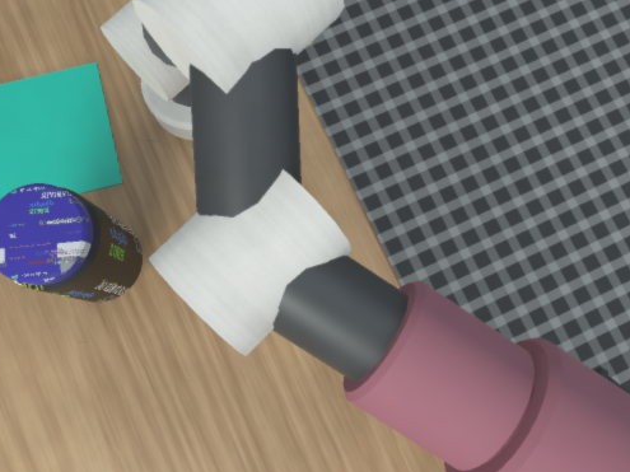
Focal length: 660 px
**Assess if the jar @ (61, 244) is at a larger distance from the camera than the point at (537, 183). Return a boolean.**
false

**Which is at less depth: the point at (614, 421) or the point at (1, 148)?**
point at (614, 421)

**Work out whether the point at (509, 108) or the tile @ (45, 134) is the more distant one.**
point at (509, 108)

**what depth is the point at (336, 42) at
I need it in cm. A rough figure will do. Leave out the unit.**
150

